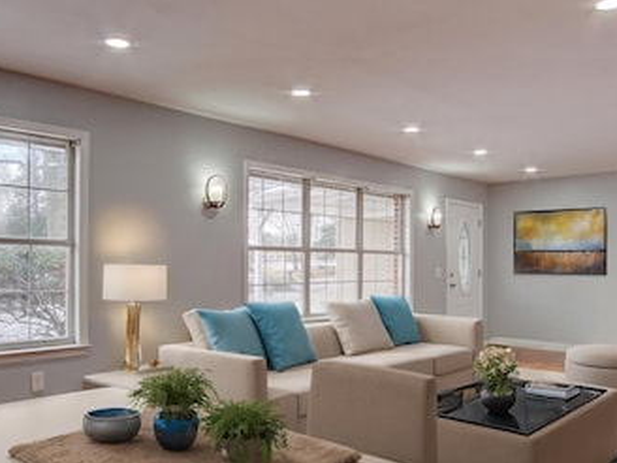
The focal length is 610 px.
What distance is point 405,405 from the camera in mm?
1984

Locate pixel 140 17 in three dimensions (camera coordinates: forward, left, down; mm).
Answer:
(2968, 817, -1031)

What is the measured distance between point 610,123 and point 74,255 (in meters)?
4.34

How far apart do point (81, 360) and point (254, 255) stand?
1.82m

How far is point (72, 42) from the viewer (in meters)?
3.30

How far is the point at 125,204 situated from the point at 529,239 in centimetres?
605

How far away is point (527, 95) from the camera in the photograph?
169 inches

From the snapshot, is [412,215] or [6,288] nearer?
[6,288]

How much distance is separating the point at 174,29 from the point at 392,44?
45.4 inches

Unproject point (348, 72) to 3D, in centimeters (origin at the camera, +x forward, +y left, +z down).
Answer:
(381, -25, -98)

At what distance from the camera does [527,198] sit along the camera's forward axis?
337 inches

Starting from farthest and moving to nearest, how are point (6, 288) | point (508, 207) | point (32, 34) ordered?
point (508, 207)
point (6, 288)
point (32, 34)

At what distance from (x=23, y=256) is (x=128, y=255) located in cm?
72

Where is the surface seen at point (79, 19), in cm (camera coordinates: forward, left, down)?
(299, 112, -103)

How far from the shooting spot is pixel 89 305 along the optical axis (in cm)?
412

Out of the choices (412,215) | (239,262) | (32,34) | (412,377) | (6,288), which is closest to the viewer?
(412,377)

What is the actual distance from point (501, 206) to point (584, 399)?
5573 mm

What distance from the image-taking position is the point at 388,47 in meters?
3.39

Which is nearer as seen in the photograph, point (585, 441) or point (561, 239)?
point (585, 441)

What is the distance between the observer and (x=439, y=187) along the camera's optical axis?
7787mm

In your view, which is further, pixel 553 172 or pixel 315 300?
pixel 553 172

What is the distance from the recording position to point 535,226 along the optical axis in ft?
27.7

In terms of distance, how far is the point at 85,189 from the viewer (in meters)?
4.11
